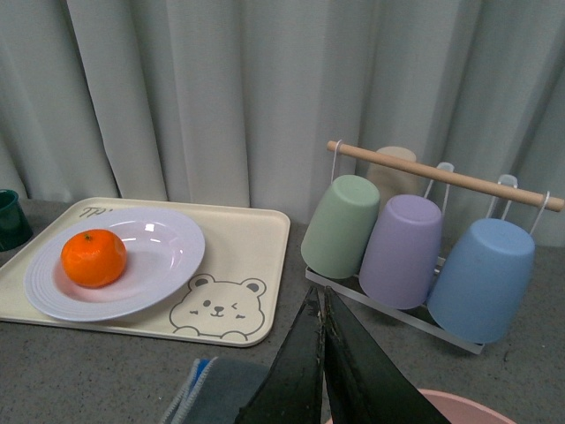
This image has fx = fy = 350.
1. Find the distance between pixel (485, 38) and the camera.
1: 466 mm
2: 809 mm
3: 1404 mm
4: 269 mm
1
2. I need to know which is nearer the camera, pixel (11, 109) or pixel (458, 35).
1: pixel (458, 35)
2: pixel (11, 109)
1
3. Which of pixel (91, 217) or pixel (350, 183) is the shorter distance from the camera?
1: pixel (350, 183)
2: pixel (91, 217)
1
4. Report the depth value at pixel (50, 294).
1: 245 mm
2: 413 mm
2
5. So how far is pixel (485, 38) from pixel (50, 294)?
1: 295 mm
2: 641 mm
3: 136 mm
2
